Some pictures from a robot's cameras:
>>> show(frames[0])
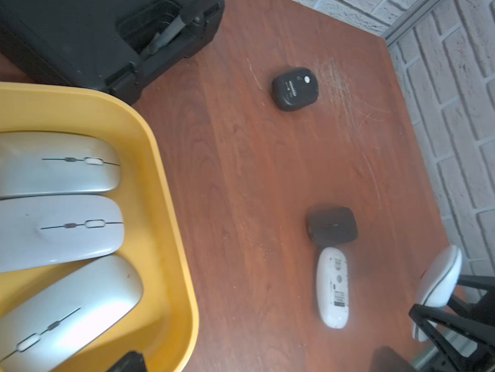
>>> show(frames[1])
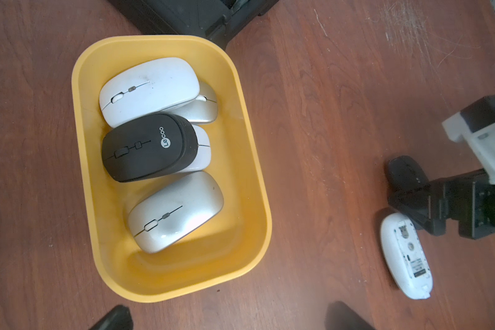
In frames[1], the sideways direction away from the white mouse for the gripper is left.
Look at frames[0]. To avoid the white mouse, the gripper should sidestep right.
